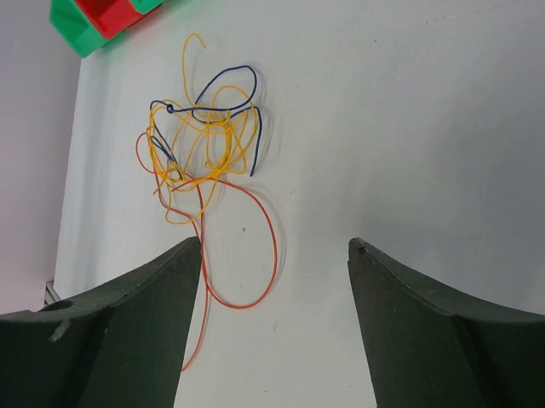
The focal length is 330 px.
Moving straight along its axis, the tool tip reaches the level of the open-topped red plastic bin at (111,16) after 0.389 meters.
The lateral shift required before the jaws line up with the open-topped red plastic bin at (111,16) is 0.218 meters to the left.
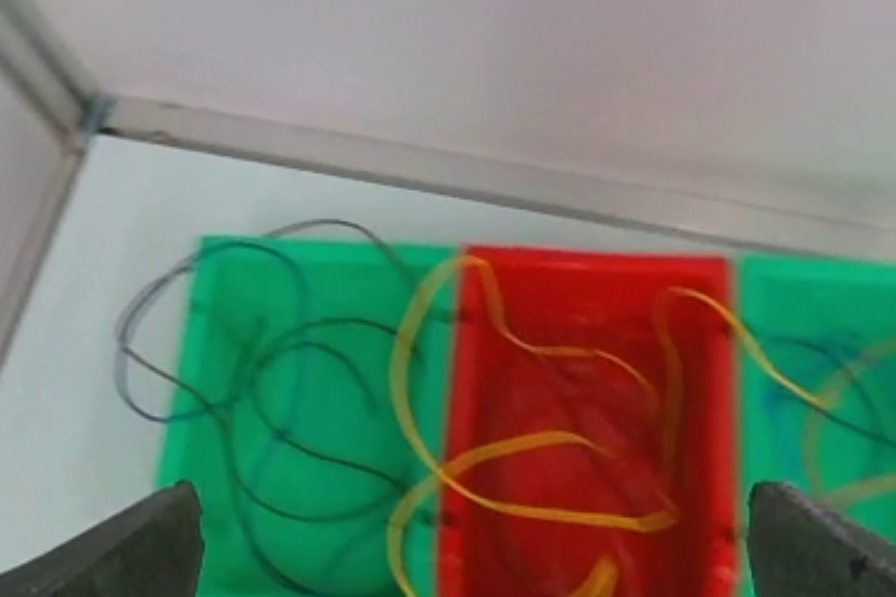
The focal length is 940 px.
Moving straight along its axis, the tool tip reaches the level of the open-topped red plastic bin at (610,304) after 0.232 meters.
The lateral shift required before the jaws line up with the open-topped red plastic bin at (610,304) is 0.063 meters to the right.
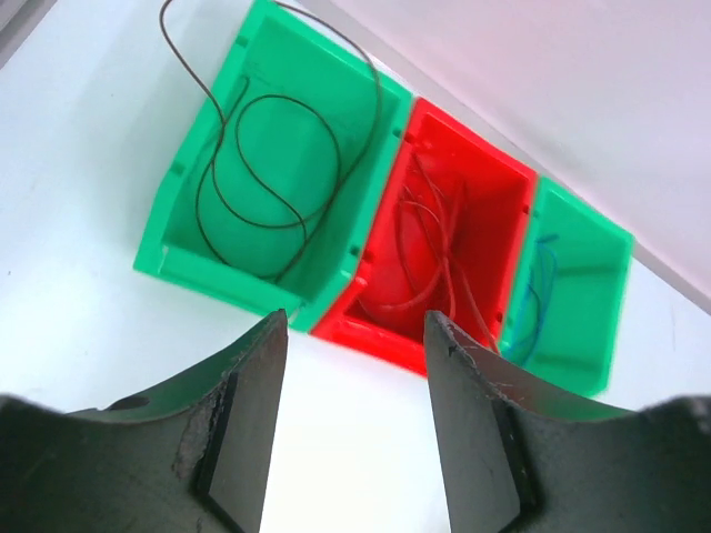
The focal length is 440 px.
Moving straight along its axis, the tool tip reaches the level of the open-topped red plastic bin at (446,239) after 0.182 meters.
The lateral shift required before the jaws line up with the open-topped red plastic bin at (446,239) is 0.079 meters to the right.
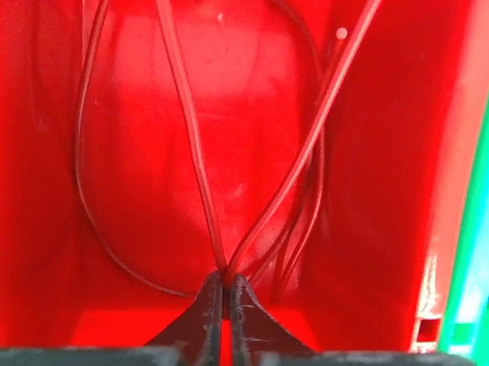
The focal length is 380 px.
The lateral shift required before the jaws line up with the open-topped red plastic bin at (38,281) is 0.053 meters to the left.
